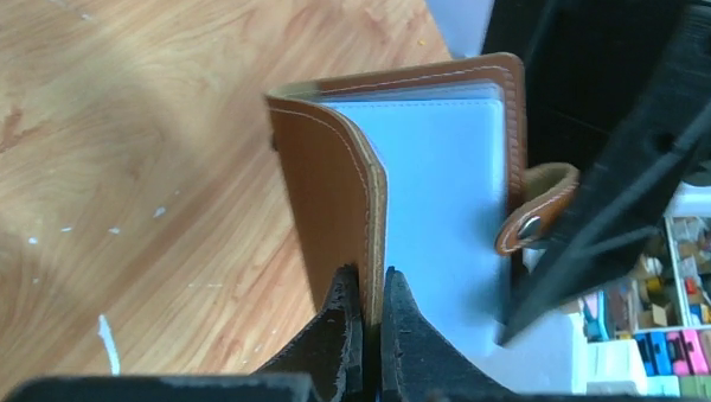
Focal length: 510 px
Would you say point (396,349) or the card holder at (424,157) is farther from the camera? the card holder at (424,157)
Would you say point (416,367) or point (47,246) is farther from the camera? point (47,246)
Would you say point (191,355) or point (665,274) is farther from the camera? point (665,274)
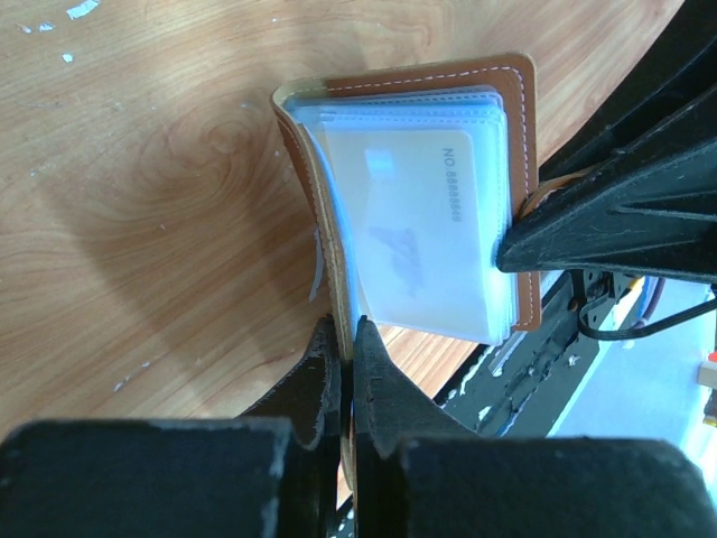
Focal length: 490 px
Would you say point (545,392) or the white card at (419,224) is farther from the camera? point (545,392)
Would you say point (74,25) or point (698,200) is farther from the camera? point (698,200)
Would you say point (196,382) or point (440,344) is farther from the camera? point (440,344)
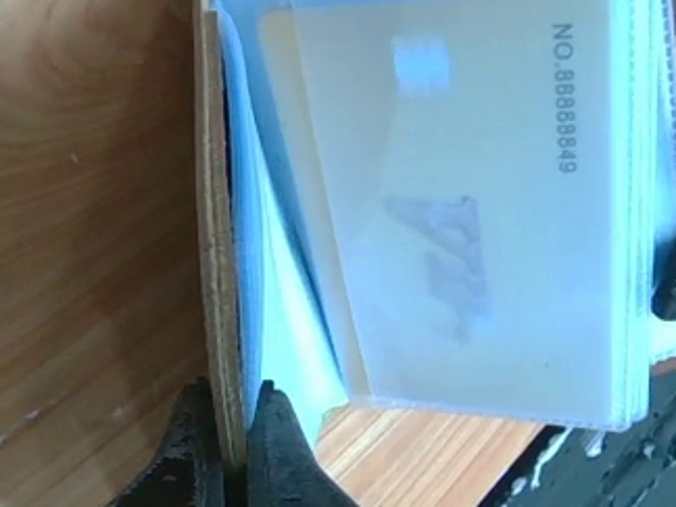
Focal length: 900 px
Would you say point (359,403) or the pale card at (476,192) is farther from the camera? point (359,403)
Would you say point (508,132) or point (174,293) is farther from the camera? point (174,293)
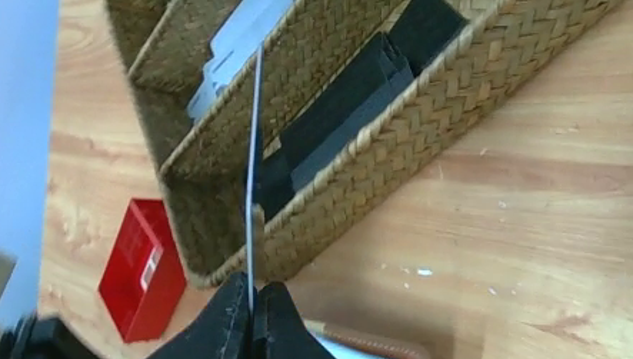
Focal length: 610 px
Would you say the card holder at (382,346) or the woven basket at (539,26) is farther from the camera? the card holder
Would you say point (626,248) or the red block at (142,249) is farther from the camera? the red block at (142,249)
